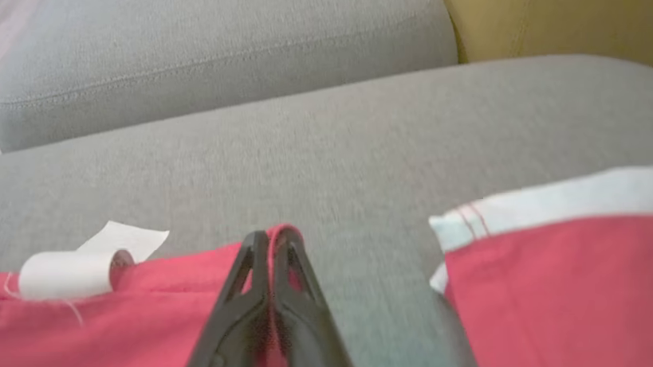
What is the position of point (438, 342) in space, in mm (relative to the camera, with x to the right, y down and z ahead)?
(43, 61, 154)

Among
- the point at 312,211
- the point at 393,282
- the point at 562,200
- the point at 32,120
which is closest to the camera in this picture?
the point at 562,200

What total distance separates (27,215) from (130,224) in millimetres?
75

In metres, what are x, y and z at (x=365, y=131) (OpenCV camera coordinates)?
(0.023, -0.031, 0.250)

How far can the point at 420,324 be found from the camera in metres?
0.160

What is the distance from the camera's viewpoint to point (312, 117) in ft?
0.884

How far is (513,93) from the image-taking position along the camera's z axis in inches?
10.93

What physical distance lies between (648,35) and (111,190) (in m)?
0.486

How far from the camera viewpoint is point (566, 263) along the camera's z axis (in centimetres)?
13.4

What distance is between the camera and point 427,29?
440 millimetres

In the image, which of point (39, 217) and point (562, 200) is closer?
point (562, 200)

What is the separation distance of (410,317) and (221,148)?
0.504 feet

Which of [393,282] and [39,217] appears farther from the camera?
[39,217]

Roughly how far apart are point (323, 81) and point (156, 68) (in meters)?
0.175

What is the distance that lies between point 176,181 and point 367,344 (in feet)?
0.466

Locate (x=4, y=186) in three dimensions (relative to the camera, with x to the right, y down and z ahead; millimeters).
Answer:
(-219, 1, 238)

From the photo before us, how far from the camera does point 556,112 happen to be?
0.260m

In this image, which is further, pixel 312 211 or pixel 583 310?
pixel 312 211

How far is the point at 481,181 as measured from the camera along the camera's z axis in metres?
0.213

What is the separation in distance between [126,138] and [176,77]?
14.6cm

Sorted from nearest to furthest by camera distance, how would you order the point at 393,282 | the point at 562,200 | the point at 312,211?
the point at 562,200
the point at 393,282
the point at 312,211

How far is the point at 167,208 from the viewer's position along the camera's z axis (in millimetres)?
207

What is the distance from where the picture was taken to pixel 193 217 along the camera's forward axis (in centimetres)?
20.1
